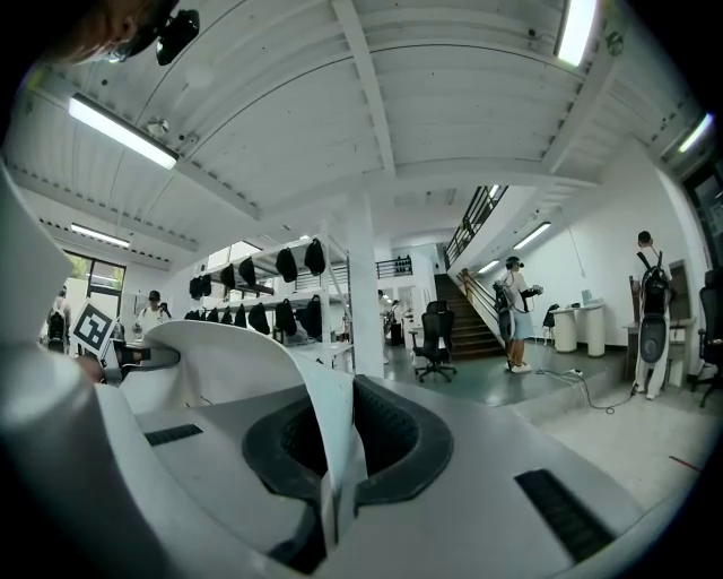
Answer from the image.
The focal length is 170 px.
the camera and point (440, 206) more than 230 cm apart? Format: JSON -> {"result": true}
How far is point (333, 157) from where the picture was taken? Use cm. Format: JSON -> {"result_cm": 150.8}
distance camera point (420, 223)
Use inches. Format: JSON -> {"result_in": 233.8}
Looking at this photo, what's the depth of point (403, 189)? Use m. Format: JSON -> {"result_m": 1.701}
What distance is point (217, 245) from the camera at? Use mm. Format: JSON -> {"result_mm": 2458}
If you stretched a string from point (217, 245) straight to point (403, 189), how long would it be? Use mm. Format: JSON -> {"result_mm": 3083}
